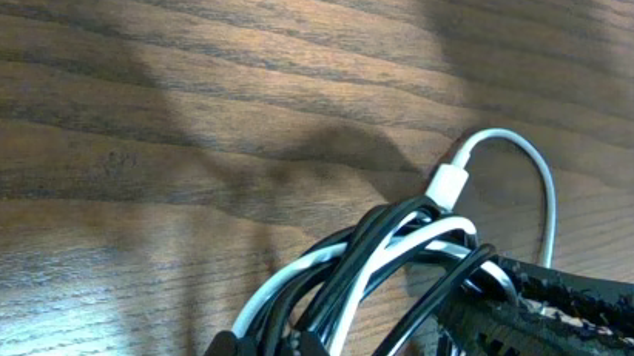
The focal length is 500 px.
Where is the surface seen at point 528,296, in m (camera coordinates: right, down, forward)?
(0.063, 0.036, 0.156)

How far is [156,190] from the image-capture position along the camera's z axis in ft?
0.40

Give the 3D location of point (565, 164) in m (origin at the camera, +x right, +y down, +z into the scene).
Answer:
(0.110, -0.006, 0.234)

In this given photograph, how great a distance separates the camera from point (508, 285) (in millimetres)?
154

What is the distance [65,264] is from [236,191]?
4.7 cm

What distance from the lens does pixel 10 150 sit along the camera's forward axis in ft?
0.33

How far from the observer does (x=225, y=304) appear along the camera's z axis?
13.6 centimetres

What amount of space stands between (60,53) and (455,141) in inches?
5.31

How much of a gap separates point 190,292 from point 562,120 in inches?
7.08

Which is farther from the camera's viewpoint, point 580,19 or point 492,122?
point 580,19

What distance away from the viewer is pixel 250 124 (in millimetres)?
136

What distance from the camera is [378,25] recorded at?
16.1 cm

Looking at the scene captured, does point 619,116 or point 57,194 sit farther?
point 619,116

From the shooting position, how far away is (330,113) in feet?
0.50

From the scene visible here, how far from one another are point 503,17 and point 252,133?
0.12 metres

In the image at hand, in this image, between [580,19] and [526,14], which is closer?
[526,14]

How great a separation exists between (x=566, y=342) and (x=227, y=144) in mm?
104

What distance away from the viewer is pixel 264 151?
139 millimetres

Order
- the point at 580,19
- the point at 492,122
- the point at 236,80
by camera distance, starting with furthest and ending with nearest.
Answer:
1. the point at 580,19
2. the point at 492,122
3. the point at 236,80

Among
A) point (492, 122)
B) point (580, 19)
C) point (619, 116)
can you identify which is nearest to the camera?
point (492, 122)

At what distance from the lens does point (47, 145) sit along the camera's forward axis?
0.11 meters

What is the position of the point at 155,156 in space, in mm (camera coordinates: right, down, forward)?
(-40, -5, 121)
